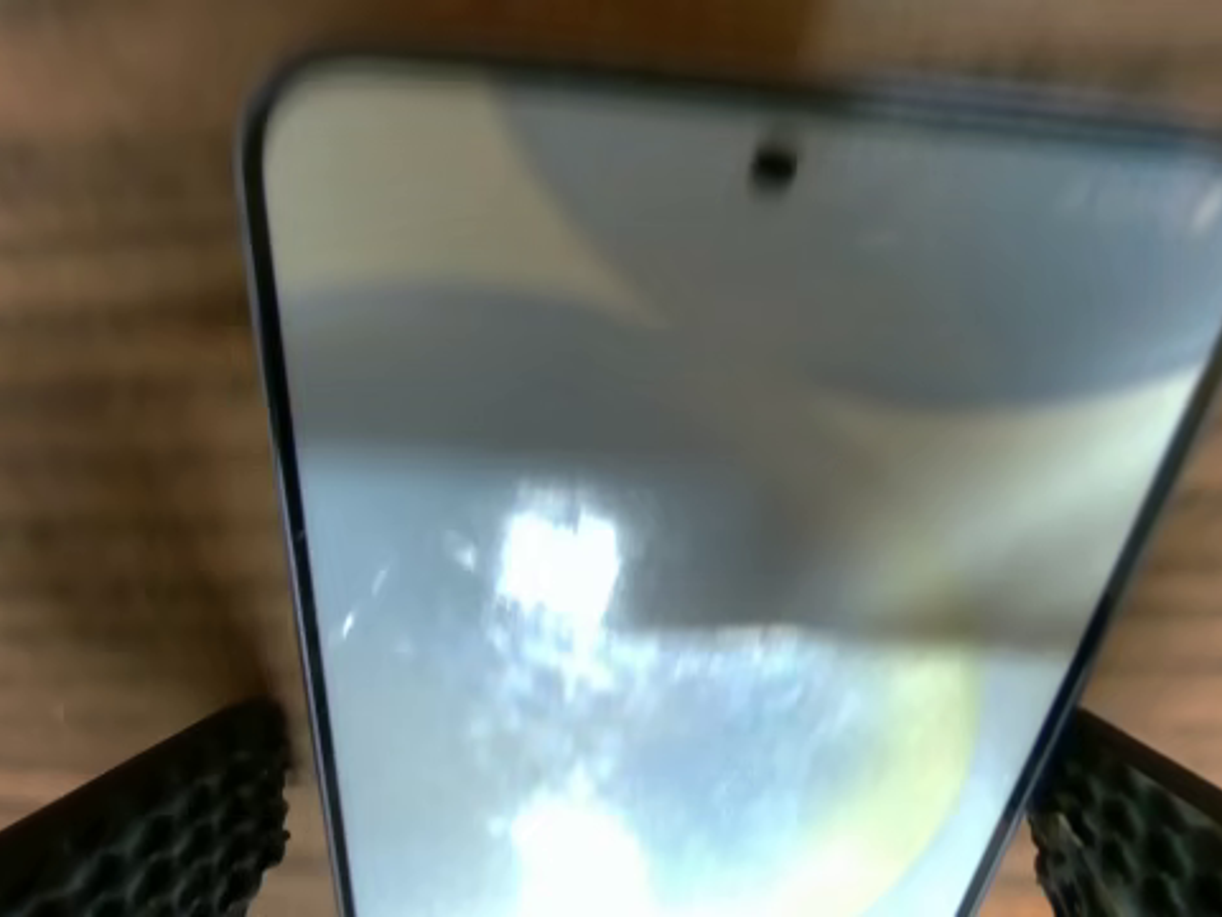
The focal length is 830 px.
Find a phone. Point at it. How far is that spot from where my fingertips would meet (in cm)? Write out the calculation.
Where the fingertips would meet: pixel (627, 752), depth ≈ 9.5 cm
Phone: pixel (744, 357), depth ≈ 6.8 cm
Ahead = object depth − fingertip depth = 6.8 − 9.5 = -2.7 cm
Right of the fingertips ≈ 1.0 cm
Down from the fingertips ≈ -4.2 cm
Distance = √(ahead² + right² + down²) = √((-2.7)² + 1.0² + (-4.2)²) = 5.1 cm
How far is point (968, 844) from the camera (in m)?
0.098
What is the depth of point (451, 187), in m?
0.062
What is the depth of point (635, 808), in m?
0.093
